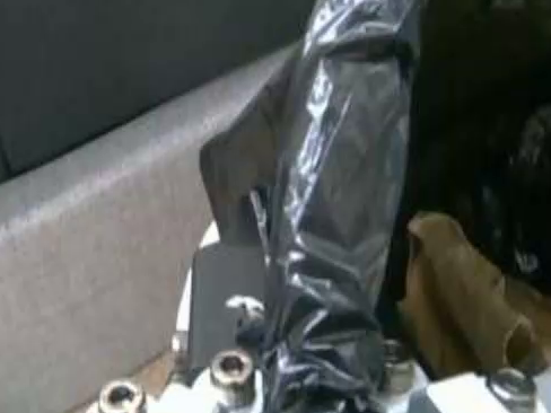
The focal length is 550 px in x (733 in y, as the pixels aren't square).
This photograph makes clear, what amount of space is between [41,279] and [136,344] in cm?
11.6

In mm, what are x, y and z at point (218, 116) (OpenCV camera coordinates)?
(-49, -55, 457)

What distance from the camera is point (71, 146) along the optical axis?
421 millimetres

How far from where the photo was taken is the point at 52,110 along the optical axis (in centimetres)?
39.9

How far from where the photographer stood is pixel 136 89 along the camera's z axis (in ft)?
1.406

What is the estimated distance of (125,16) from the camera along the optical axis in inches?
15.68

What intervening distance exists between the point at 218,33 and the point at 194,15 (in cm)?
2.5

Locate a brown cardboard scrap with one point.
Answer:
[486, 314]

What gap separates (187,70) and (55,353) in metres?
0.216

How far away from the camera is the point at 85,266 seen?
17.25 inches

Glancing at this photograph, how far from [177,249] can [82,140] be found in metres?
0.115

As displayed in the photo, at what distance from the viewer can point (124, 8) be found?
0.396 metres

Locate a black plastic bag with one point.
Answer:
(338,181)

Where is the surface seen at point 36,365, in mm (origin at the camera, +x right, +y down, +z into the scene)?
(-208, 103, 456)

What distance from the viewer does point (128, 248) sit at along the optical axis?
1.494 feet

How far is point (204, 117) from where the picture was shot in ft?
1.482
